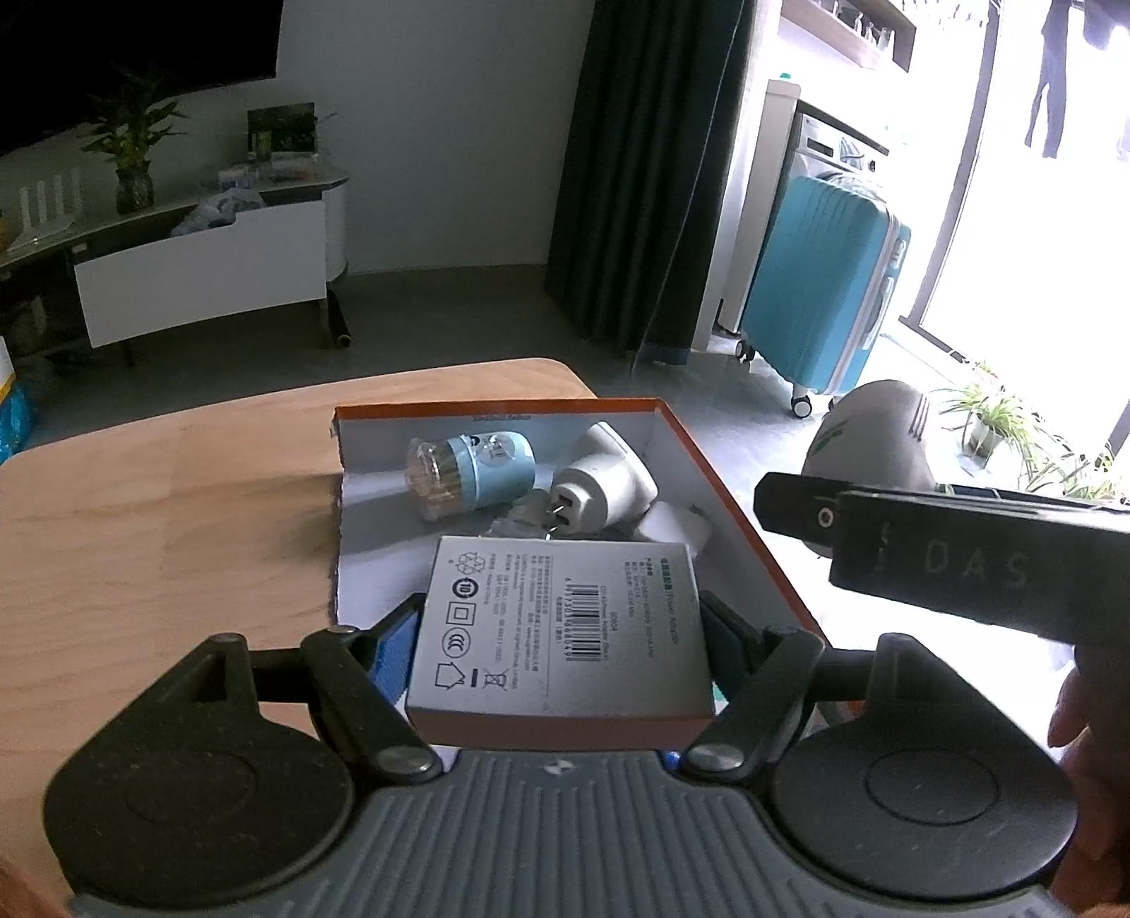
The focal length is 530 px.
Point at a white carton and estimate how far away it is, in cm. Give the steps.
Position in the image: (543, 645)
Endpoints: (417, 640), (705, 650)
Size in the image = √((705 - 417)² + (650 - 640)²) = 288 px
True size ≈ 7.3 cm
Depth = focal length · true size / size in the image = 530 · 7.3 / 288 = 13.4 cm
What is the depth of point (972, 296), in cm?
176.9
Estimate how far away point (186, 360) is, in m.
1.046
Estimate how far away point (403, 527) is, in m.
0.282
